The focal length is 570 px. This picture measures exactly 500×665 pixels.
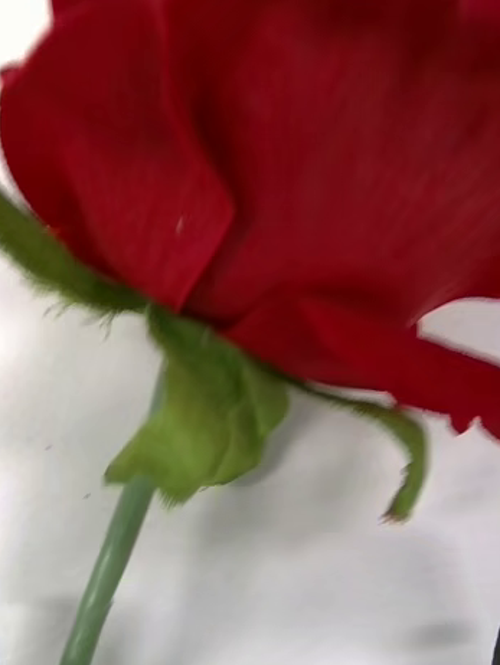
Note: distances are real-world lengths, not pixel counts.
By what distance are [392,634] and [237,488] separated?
0.042m

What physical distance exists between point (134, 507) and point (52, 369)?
33mm

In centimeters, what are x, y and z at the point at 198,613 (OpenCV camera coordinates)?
(-1.0, 5.7, 11.2)

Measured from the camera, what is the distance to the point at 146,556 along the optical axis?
113 millimetres

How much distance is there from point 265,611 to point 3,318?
0.081 meters

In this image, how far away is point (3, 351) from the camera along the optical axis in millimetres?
117

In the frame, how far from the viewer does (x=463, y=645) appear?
11.0cm

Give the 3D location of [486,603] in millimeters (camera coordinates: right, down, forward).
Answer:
(46, 53, 110)

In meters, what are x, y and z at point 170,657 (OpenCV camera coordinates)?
(-0.016, 0.066, 0.111)

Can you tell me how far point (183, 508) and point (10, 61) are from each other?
0.334 ft

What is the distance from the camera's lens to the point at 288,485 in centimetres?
11.3

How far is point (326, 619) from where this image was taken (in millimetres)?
111

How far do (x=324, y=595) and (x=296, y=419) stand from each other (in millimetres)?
35

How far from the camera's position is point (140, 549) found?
113 mm

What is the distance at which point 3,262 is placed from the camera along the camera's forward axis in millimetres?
118

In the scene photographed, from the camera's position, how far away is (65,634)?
0.113m

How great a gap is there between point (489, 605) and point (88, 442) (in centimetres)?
8.6

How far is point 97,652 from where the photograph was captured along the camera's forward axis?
4.41 inches
